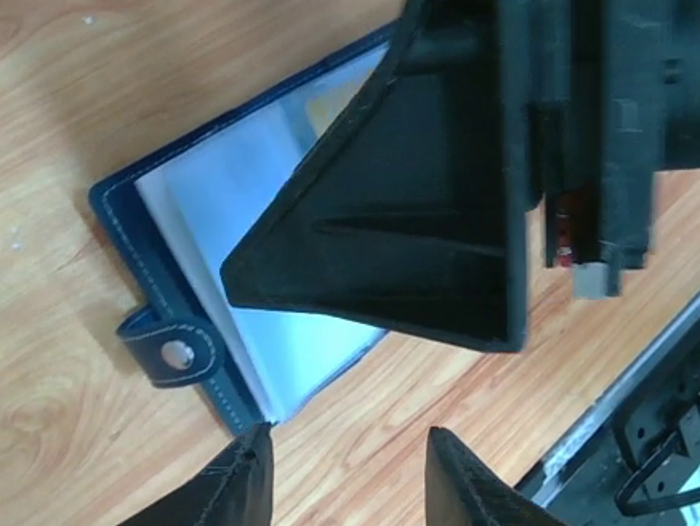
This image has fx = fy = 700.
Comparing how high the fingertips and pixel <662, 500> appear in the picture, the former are higher.
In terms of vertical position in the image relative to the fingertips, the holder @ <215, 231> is further up.
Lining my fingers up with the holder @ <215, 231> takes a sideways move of 0.045 m left.
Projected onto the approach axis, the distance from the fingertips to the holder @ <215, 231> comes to 0.096 m.
